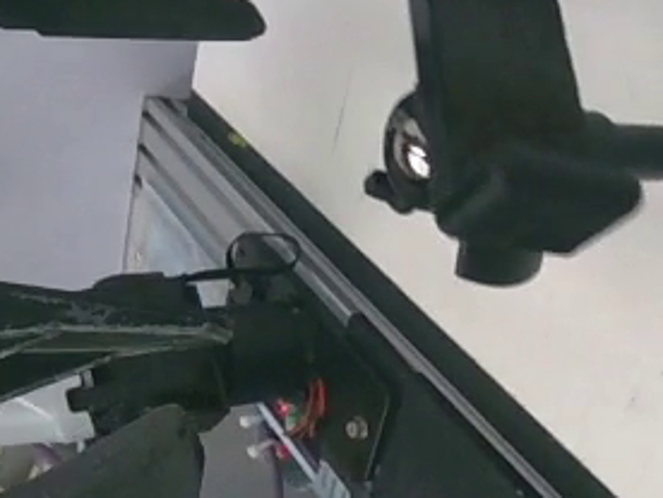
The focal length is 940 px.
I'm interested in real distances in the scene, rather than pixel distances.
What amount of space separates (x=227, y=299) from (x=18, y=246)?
273mm

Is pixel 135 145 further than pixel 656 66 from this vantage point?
Yes

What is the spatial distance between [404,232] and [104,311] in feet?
1.033

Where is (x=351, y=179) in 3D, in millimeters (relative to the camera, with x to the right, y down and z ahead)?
(14, -41, 566)

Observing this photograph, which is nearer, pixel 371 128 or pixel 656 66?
pixel 656 66

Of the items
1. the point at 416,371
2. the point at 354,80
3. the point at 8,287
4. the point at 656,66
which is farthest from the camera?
the point at 354,80

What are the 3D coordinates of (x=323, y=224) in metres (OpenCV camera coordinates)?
(-0.004, -0.015, 0.599)

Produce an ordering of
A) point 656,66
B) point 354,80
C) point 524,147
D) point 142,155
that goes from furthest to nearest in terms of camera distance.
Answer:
point 142,155
point 354,80
point 656,66
point 524,147

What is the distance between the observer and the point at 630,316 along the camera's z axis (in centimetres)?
38.4

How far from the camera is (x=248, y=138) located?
2.229 feet

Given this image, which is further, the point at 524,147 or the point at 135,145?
the point at 135,145

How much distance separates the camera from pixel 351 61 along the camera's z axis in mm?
560

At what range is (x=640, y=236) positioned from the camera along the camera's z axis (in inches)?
14.85

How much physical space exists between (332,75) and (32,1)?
33.5 centimetres

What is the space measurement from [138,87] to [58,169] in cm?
9.4

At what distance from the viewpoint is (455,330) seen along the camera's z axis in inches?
19.20

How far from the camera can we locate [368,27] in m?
0.543

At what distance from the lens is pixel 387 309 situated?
21.38 inches

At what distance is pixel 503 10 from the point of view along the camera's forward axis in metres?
0.199

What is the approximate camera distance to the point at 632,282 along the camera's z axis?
0.382 meters

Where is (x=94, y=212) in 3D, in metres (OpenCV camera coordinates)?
(-0.201, -0.030, 0.858)

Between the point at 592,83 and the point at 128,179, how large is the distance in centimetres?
54.0

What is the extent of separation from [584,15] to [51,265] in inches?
23.30
